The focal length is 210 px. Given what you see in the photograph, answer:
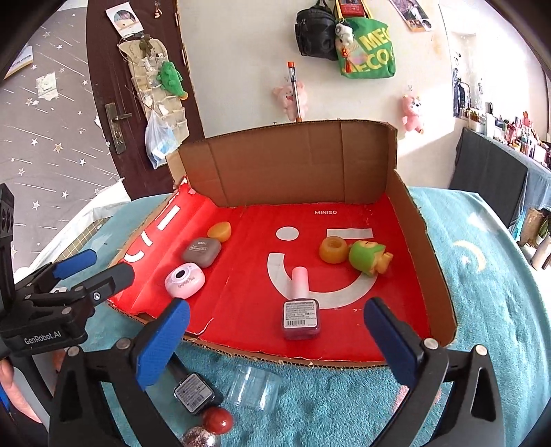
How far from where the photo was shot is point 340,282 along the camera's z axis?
0.729 feet

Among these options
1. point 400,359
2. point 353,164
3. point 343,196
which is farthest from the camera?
point 343,196

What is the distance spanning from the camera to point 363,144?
0.262 m

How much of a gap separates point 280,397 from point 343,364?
2.67 inches

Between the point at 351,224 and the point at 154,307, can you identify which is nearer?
the point at 154,307

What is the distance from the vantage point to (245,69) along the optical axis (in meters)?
1.001

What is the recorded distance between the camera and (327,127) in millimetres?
262

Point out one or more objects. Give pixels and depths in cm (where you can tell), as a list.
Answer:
- pink nail polish bottle (300,311): 18.2 cm
- red ball (217,420)
- clear jar (255,387)
- glittery ball (200,437)

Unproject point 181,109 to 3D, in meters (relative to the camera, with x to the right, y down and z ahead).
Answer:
(-0.580, -0.793, 1.019)

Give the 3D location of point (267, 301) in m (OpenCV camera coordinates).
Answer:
(-0.010, 0.067, 0.219)

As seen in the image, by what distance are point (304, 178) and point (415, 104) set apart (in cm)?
115.4

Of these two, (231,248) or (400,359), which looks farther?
(231,248)

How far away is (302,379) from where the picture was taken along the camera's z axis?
6.00 inches

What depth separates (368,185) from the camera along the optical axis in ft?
0.993

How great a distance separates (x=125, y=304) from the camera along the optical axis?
215 millimetres

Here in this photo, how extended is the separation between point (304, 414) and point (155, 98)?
51.47 inches

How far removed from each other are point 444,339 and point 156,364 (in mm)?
171

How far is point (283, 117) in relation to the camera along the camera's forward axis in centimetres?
118.7
